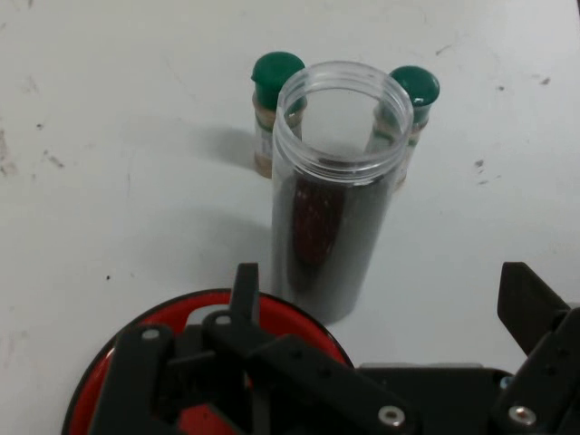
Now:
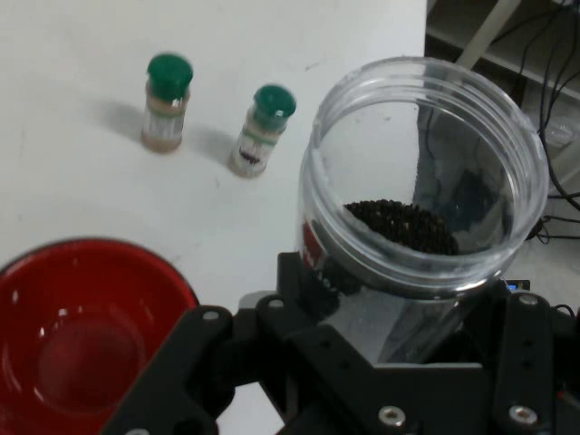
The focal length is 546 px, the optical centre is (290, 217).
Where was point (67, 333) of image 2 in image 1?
[194, 409]
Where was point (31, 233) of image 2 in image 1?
[145, 288]
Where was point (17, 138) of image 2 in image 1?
[123, 183]
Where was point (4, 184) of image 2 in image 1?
[112, 236]
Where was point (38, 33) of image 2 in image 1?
[136, 69]
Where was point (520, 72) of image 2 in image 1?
out of view
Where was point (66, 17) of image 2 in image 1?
[163, 47]
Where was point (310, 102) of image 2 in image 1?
[448, 90]
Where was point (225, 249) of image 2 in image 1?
[370, 283]
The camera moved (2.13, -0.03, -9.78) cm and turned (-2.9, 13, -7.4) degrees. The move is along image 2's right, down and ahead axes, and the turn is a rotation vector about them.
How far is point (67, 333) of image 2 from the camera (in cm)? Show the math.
Match in image 1: (194, 409)
Lens distortion: small
Corrected for the turn = (194, 409) rotated by (2.9, -13, 7.4) degrees = (37, 368)
Disparity in y = 368 - 333 = 35 px
Pixels from centre = 368 - 217 = 151 px
Depth = (focal length * move down - pixels from centre * move ahead) / disparity = (546 * (-0.03) - 151 * (-9.78)) / 35 = (-16.38 - (-1476.78)) / 35 = 1460.4 / 35 = 41.7 cm
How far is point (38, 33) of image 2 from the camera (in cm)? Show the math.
Match in image 1: (136, 69)
Lens distortion: small
Corrected for the turn = (136, 69) rotated by (2.9, -13, 7.4) degrees = (12, -6)
Disparity in y = -6 - 33 = -39 px
Pixels from centre = -6 - 217 = -223 px
Depth = (focal length * move down - pixels from centre * move ahead) / disparity = (546 * (-0.03) - (-223) * (-9.78)) / (-39) = (-16.38 - 2180.94) / (-39) = -2197.32 / (-39) = 56.3 cm
